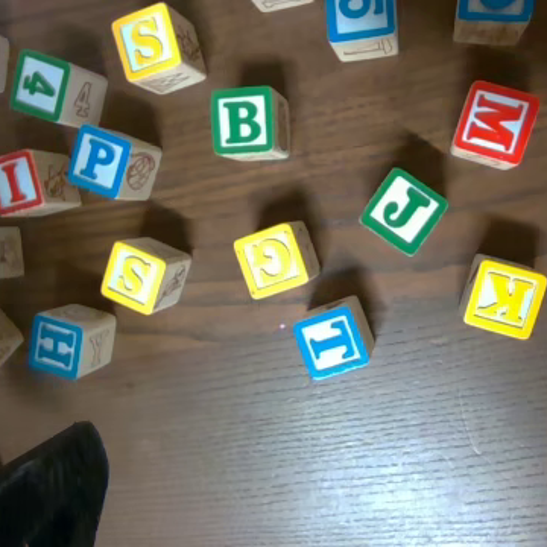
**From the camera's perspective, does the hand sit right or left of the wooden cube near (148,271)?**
Right.

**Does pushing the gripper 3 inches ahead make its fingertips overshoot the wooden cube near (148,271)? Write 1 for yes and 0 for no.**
0

